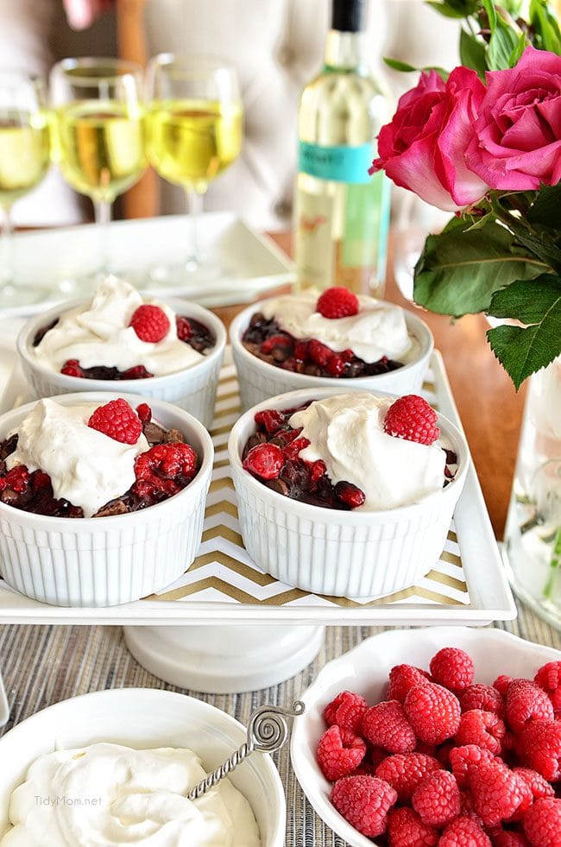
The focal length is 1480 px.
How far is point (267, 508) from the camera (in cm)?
68.6
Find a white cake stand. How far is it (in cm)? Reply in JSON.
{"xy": [223, 654], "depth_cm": 74.2}
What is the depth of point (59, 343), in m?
0.80
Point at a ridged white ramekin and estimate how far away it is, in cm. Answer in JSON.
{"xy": [337, 531], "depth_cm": 67.9}
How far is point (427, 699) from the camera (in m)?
0.67
